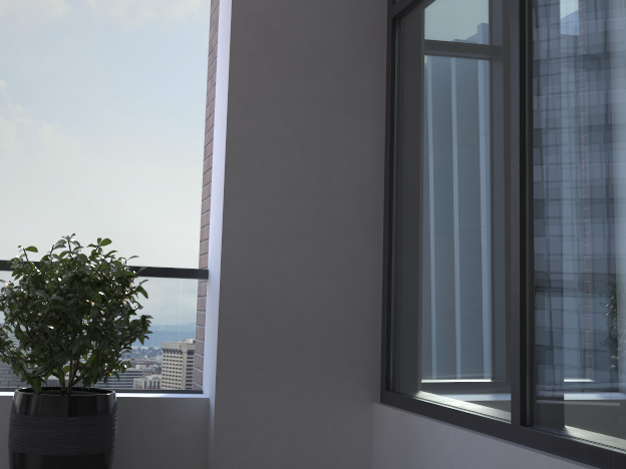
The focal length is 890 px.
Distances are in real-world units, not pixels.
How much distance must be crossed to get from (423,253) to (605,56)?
1424 mm

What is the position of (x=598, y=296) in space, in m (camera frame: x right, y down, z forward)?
(0.83, 0.18, 2.64)

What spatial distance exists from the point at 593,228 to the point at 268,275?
1.79 meters

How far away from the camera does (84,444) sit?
11.7 feet

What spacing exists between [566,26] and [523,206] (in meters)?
0.61

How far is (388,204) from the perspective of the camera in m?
4.26

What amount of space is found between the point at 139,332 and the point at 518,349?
5.02ft

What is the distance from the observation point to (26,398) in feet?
11.7

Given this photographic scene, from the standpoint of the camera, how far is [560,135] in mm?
2874

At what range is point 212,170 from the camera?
444cm

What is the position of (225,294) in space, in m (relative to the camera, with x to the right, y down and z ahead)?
(-0.40, 0.27, 4.06)

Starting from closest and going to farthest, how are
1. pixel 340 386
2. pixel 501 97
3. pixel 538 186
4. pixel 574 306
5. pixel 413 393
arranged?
pixel 574 306, pixel 538 186, pixel 501 97, pixel 413 393, pixel 340 386

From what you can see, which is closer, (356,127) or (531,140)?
(531,140)

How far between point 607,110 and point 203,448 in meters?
2.43

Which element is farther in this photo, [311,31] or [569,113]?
[311,31]

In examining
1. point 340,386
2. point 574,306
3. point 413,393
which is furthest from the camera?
point 340,386

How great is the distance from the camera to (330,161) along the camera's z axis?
13.9ft

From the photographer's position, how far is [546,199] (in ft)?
9.64

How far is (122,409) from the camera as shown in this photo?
404 cm

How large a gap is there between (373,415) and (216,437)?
744 millimetres

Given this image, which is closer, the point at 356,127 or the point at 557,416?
the point at 557,416

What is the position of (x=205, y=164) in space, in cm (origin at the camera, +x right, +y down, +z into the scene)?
(-57, -37, 467)

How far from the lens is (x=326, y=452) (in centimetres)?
414
